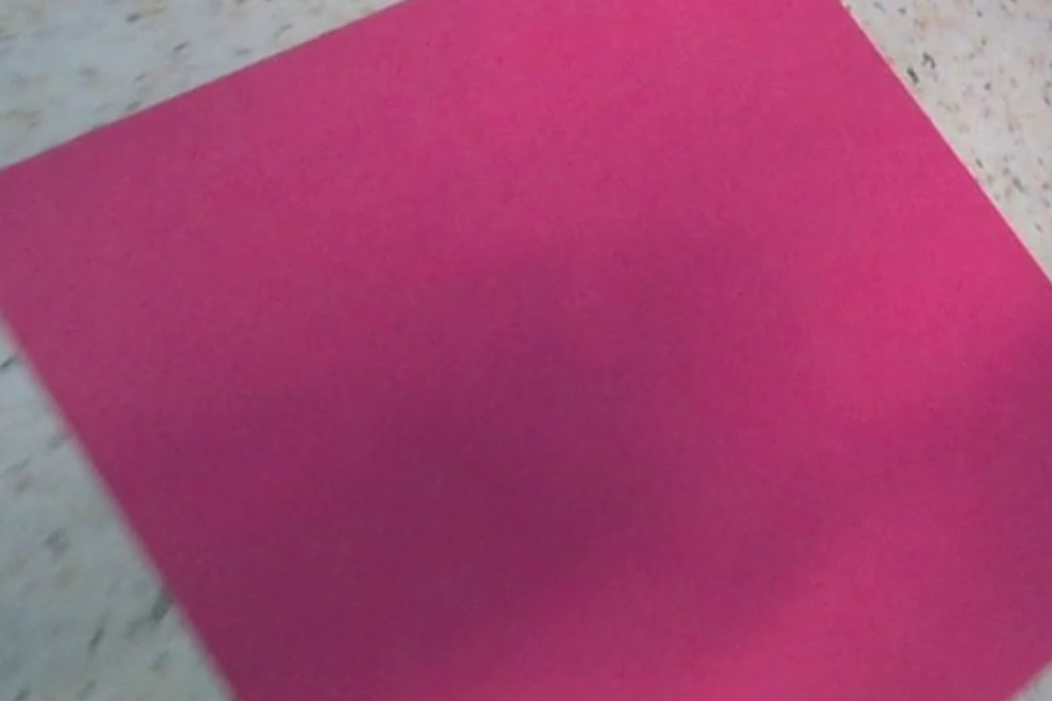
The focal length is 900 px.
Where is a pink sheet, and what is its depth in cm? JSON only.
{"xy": [598, 427], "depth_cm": 17.6}
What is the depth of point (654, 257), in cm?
18.7
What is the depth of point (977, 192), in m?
0.207
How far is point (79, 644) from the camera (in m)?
0.149
